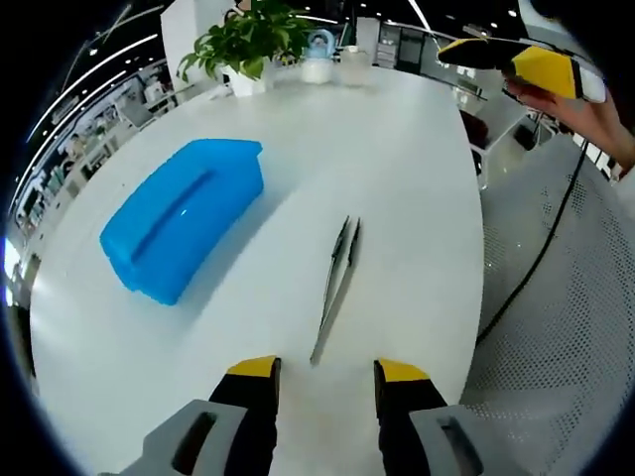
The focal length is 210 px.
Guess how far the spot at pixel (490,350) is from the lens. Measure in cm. 12.6
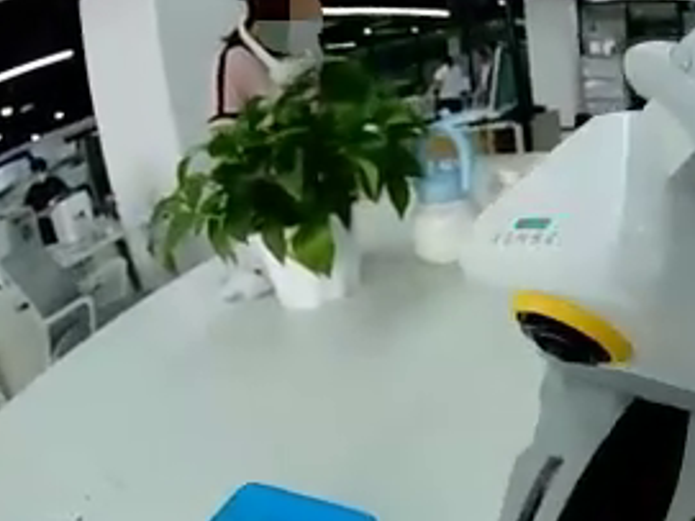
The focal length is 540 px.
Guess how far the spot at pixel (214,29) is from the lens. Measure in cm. 293.3
